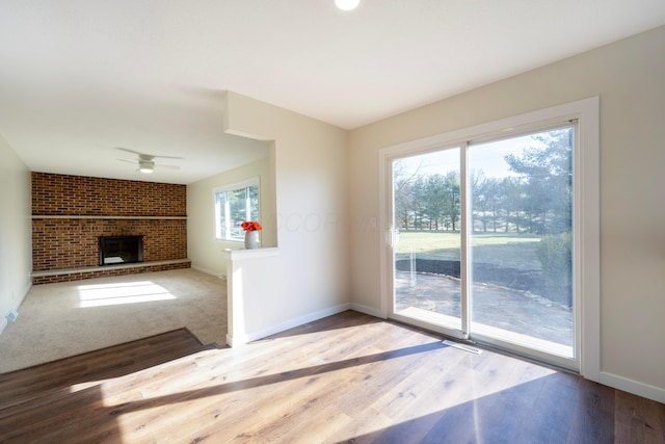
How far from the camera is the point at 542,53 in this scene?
2100 mm

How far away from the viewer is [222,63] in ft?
7.18

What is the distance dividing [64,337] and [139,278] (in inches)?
146

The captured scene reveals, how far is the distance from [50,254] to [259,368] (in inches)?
282

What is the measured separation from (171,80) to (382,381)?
3044 millimetres

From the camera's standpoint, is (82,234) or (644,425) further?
(82,234)

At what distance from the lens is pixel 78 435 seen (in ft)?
5.27

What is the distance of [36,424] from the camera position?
170cm

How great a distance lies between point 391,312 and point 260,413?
6.63 feet

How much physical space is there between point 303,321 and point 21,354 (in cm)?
285

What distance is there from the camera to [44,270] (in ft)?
20.5

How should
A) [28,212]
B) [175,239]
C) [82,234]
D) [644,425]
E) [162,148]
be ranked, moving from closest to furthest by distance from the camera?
[644,425] → [162,148] → [28,212] → [82,234] → [175,239]

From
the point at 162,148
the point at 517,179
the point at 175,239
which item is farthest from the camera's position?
the point at 175,239

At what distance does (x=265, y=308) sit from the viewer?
298 cm

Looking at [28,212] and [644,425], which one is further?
[28,212]

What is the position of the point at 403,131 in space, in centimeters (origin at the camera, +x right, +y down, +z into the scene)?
(83, -106, 323)

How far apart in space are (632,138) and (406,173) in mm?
1830

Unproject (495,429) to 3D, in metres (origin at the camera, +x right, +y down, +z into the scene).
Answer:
(0.96, 1.22, 1.62)

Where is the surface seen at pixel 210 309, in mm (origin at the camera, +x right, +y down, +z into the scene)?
(-1824, 1304, 4125)

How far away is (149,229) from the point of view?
7.64 m

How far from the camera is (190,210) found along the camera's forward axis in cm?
804

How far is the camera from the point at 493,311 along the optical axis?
266 centimetres

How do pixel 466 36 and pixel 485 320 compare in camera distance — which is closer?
pixel 466 36
